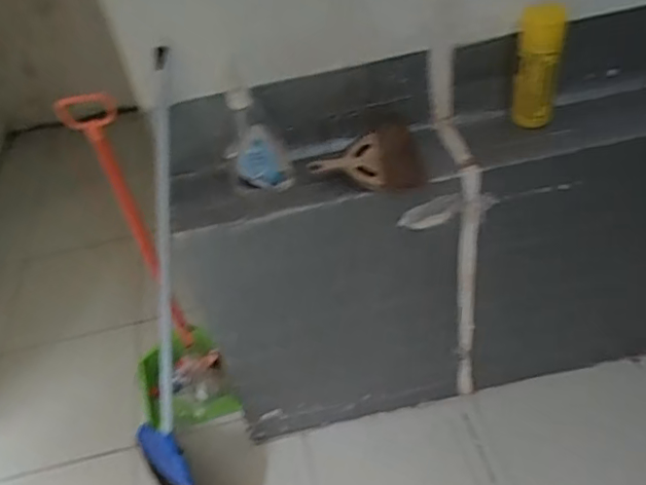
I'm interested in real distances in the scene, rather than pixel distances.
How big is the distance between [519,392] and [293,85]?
89.7cm

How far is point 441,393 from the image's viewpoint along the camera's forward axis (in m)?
1.366

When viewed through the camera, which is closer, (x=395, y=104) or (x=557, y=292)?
(x=395, y=104)

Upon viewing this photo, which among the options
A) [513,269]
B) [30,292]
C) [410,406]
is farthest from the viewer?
[30,292]

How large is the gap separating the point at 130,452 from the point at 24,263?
28.89 inches

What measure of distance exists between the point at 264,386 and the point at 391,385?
0.275m

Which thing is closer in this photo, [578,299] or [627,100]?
[627,100]

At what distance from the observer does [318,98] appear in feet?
3.208

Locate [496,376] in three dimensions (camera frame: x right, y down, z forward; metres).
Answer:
(0.391, 0.303, 1.356)

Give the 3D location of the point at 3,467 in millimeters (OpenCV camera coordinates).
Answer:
(-828, 583, 1560)

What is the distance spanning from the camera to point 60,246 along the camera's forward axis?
177.9cm

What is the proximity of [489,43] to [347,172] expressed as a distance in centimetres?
30.9

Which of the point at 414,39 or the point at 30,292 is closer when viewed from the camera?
the point at 414,39

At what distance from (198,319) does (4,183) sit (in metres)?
1.103

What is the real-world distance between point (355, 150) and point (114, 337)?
103.0 cm

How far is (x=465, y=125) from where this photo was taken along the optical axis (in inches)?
41.44

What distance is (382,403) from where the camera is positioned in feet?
4.421

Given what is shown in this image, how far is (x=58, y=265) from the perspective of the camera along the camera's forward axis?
180.8 centimetres

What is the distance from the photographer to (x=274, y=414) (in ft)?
4.280

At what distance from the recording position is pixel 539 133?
1019mm

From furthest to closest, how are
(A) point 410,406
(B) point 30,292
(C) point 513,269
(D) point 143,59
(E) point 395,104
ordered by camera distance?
(B) point 30,292 > (A) point 410,406 > (C) point 513,269 > (E) point 395,104 > (D) point 143,59

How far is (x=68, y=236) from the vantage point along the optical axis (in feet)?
5.795

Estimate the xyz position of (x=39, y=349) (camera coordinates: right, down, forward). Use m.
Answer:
(-0.767, 0.291, 1.627)
